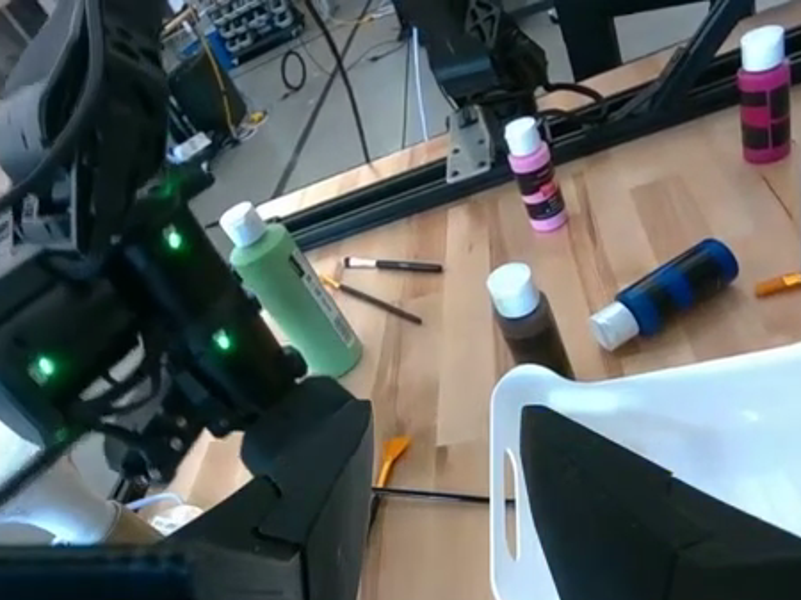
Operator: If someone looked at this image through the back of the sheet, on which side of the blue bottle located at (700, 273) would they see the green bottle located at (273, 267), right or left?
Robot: Right
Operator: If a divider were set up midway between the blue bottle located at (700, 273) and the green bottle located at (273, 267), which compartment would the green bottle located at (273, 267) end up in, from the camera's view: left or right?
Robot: Left
